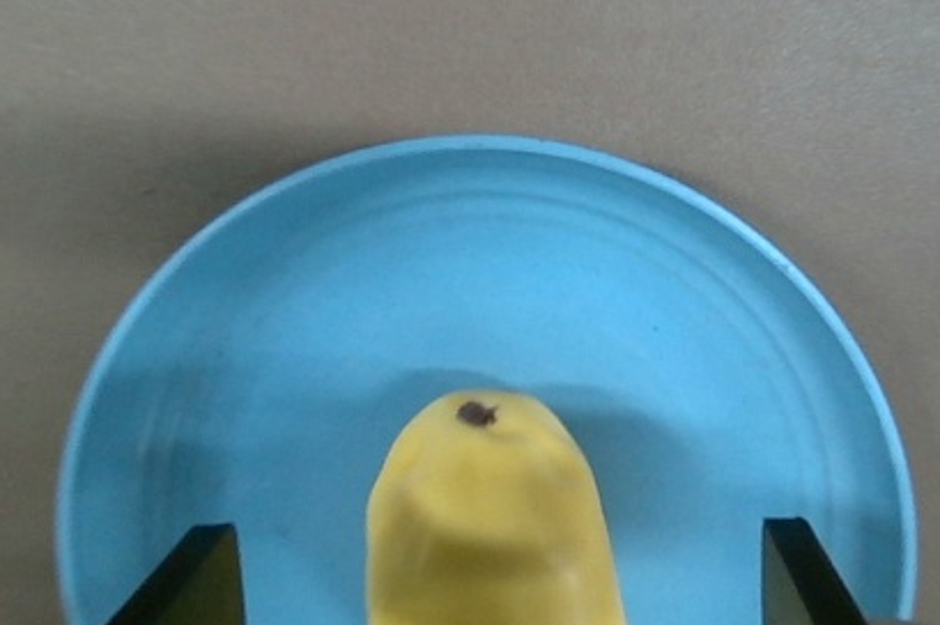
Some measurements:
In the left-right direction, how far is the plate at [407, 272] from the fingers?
left: 25 millimetres
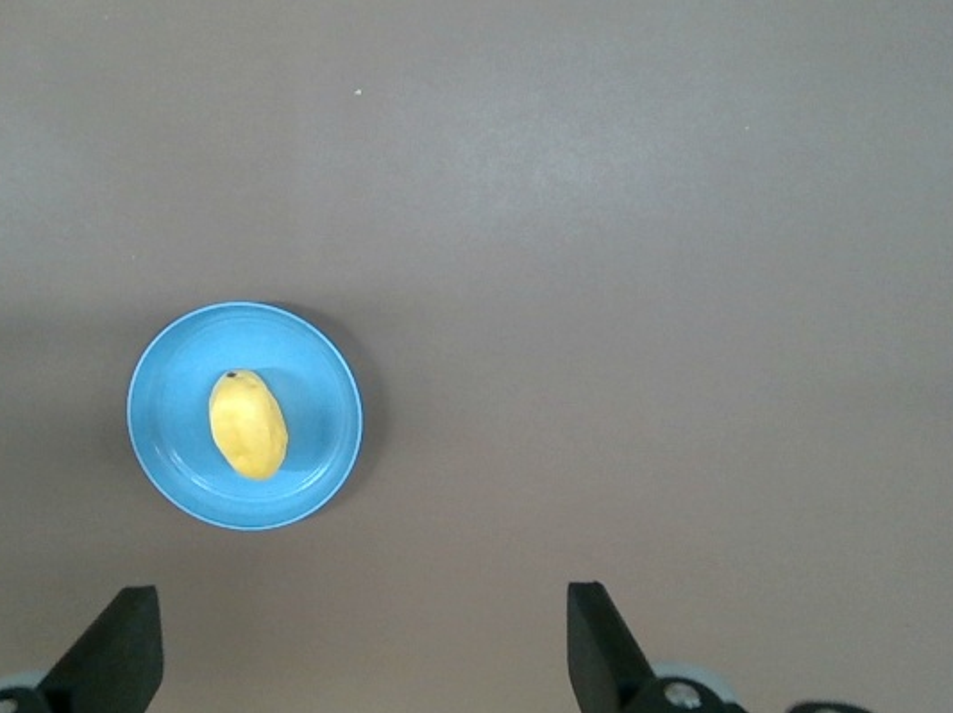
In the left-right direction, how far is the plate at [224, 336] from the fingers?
left: 140 millimetres
